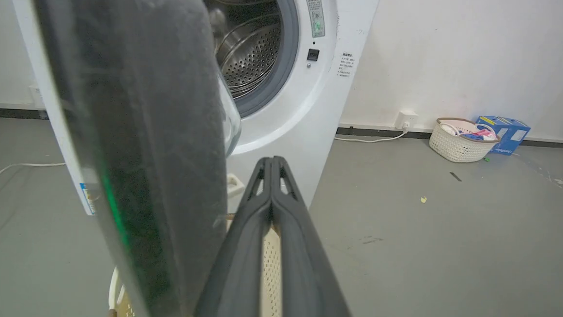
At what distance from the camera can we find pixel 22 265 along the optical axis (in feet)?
1.64

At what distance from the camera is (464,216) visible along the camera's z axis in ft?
2.94

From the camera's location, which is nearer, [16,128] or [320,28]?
[320,28]

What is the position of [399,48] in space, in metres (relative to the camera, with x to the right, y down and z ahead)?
(0.530, -0.500, 1.048)

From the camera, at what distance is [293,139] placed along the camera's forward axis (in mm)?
567

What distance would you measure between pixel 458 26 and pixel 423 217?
87.9 centimetres

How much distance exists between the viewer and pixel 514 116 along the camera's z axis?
1431 millimetres

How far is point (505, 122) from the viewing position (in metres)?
1.32

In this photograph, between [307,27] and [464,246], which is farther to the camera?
[464,246]

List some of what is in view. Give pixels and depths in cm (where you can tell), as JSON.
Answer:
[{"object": "blue box", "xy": [505, 131], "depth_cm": 130.8}, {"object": "door", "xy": [154, 126]}]

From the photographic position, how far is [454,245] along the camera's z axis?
77.5cm

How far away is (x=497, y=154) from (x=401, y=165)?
0.77 meters

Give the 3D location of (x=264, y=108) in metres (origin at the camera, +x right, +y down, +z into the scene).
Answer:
(-0.040, -0.113, 0.527)

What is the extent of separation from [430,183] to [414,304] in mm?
600

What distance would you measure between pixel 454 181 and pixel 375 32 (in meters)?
0.77

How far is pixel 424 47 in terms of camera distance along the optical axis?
3.491ft

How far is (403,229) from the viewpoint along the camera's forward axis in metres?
0.80

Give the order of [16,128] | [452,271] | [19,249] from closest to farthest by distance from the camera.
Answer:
1. [19,249]
2. [452,271]
3. [16,128]
